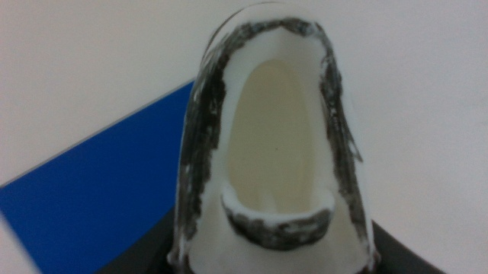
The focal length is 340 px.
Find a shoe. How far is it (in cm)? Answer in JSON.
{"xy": [271, 218], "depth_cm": 8.5}
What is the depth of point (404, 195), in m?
0.20
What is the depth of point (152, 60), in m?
0.20
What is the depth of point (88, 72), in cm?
19.9
